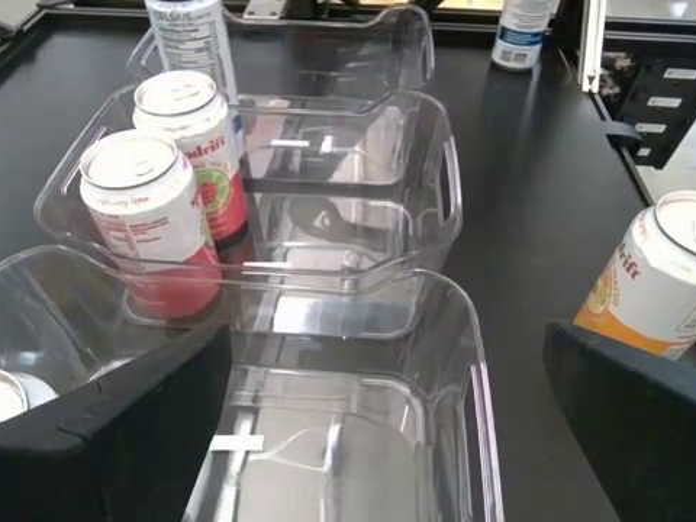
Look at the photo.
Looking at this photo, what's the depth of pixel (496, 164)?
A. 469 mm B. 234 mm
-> A
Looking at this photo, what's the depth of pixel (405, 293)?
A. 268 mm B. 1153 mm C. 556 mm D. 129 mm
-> A
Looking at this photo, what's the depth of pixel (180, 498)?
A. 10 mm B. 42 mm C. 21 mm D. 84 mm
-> D
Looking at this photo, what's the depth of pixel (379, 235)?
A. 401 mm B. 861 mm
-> A
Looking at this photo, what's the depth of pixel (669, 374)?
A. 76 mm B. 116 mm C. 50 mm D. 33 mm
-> A
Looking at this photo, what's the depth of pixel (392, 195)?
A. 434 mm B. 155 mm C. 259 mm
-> A
